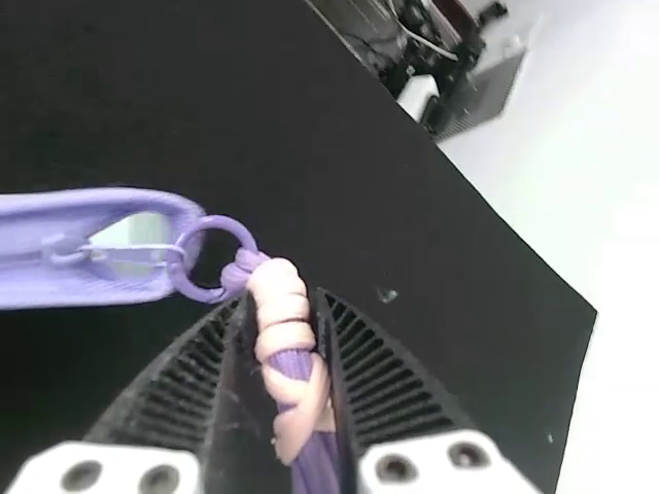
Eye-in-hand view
For the log: distance between the spot at (99,382) and the spot at (270,38)?
(a) 182 mm (b) 295 mm

(b)

depth from camera for the spot at (477,327)
(a) 467 mm (b) 248 mm (c) 878 mm

(a)

what is distance between the spot at (274,36) and the spot at (500,354)
(a) 73 mm (b) 217 mm (c) 373 mm (d) 126 mm

(c)

From this vantage point, how far off is the spot at (270,38)?
(a) 802 mm (b) 396 mm (c) 1624 mm

(b)

